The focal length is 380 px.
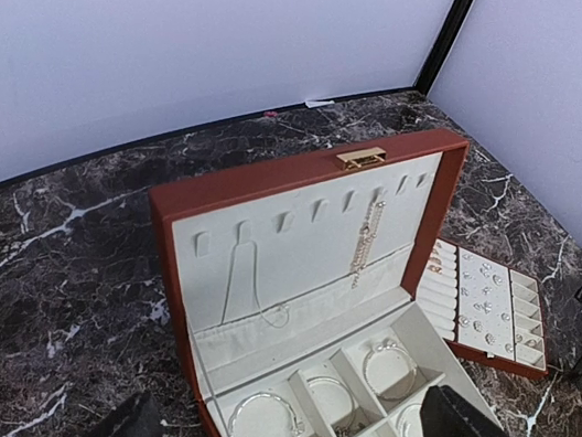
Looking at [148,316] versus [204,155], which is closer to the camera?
[148,316]

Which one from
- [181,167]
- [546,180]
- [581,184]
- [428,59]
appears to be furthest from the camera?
[428,59]

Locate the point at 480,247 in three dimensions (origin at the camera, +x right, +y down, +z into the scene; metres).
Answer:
(0.286, 0.045, 0.525)

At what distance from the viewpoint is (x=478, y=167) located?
2.202 ft

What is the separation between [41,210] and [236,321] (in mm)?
303

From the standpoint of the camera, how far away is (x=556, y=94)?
0.618m

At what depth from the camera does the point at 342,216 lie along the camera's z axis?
25.5cm

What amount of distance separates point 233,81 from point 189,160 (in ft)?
0.496

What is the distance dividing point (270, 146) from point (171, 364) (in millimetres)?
345

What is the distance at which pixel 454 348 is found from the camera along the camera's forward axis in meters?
0.384

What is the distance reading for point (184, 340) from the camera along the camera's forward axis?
21.8 cm

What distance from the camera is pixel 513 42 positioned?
65.4 cm

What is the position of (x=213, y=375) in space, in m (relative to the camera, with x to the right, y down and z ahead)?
(-0.059, 0.120, 0.268)

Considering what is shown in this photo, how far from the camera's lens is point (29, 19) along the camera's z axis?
299 mm

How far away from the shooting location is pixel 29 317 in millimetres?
306

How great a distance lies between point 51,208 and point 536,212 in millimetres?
801

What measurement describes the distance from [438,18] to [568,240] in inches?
21.38

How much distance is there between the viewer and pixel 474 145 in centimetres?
72.4

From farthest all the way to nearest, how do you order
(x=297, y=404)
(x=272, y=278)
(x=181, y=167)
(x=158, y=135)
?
(x=158, y=135)
(x=181, y=167)
(x=297, y=404)
(x=272, y=278)

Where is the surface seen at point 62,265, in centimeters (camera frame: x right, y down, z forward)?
(-24.5, 5.1, 35.3)

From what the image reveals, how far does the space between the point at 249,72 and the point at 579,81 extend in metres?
0.639

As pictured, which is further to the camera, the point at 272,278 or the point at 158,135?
the point at 158,135

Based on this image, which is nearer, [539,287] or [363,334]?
[363,334]
